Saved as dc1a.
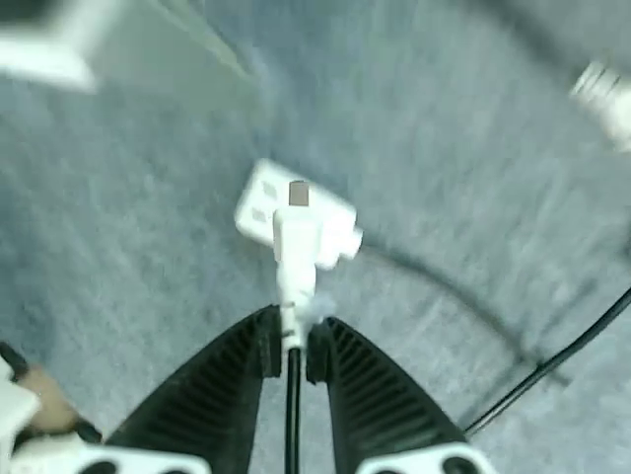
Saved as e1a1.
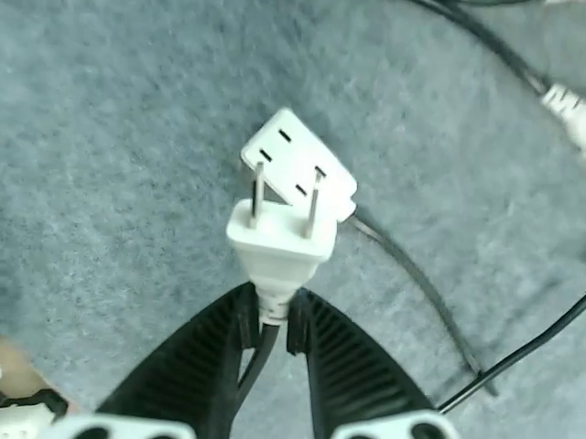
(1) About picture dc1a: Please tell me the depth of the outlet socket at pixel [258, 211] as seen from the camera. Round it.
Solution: around 0.20m
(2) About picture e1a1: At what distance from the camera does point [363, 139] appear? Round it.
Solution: around 0.20m
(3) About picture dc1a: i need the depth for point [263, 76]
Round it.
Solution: around 0.20m
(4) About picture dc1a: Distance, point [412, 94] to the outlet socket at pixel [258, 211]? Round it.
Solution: around 0.09m
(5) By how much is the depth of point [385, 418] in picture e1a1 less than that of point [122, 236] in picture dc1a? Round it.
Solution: 0.14m
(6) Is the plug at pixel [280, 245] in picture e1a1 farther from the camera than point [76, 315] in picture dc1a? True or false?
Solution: false
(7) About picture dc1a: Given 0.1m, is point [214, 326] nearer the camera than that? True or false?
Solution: false
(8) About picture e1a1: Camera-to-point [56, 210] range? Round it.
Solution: around 0.20m
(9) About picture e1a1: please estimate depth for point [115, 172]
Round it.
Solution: around 0.20m
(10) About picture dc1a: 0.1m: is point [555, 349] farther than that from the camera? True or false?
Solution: true
